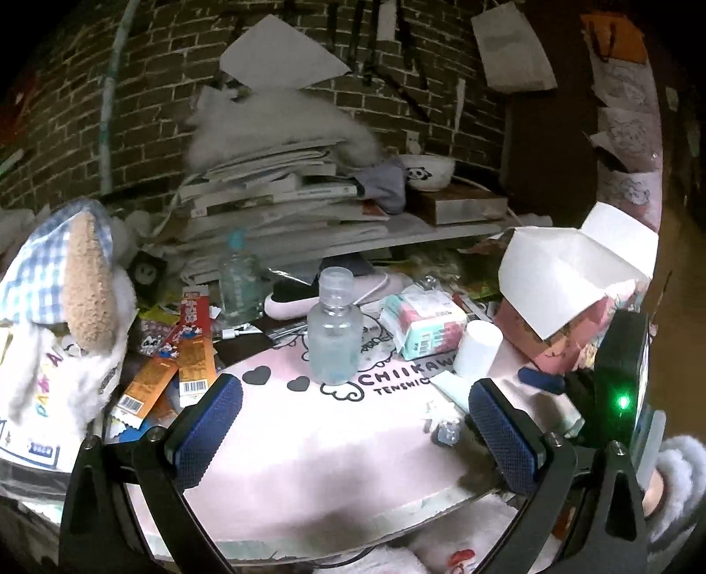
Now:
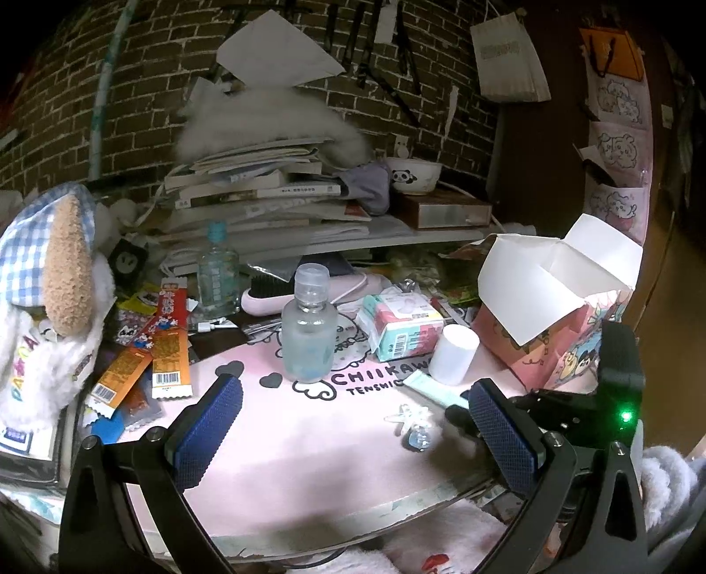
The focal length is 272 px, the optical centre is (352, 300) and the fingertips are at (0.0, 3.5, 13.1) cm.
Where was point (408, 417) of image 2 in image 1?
[436, 413]
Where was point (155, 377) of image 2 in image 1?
[182, 386]
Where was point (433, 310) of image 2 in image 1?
[456, 307]
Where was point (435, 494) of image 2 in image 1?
[463, 490]
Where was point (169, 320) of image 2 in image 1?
[193, 329]
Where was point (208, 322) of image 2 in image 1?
[233, 329]
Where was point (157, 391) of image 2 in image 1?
[185, 400]
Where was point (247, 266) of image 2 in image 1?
[269, 271]
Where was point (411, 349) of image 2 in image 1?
[436, 347]
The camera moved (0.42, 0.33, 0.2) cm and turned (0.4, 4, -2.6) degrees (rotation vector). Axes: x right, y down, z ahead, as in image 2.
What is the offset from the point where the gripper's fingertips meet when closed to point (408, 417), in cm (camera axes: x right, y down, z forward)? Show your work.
In image 1: (436, 413)
Lens distortion: small
Corrected for the turn = (436, 413) rotated by (-0.4, -4, 2.6) degrees = (411, 416)
Parallax in x = 411 - 408 = 3 px, too small to triangulate
Estimated depth ≈ 22.0 cm
Right of the camera ≈ 4.9 cm
Down from the camera ≈ 10.2 cm
From the fingertips = (right, down, depth) - fingertips = (4.9, 10.2, 22.0) - (0.0, 3.5, 13.1) = (4.9, 6.7, 8.9) cm
If I closed now, would that point be between the fingertips? no
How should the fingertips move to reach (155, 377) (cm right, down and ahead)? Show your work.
In image 1: (182, 386)
Lens distortion: too large to triangulate
Estimated depth ≈ 19.0 cm
Right of the camera ≈ -17.6 cm
Down from the camera ≈ 6.8 cm
From the fingertips = (right, down, depth) - fingertips = (-17.6, 6.8, 19.0) - (0.0, 3.5, 13.1) = (-17.6, 3.3, 5.9) cm
If I closed now, would that point be between the fingertips? no
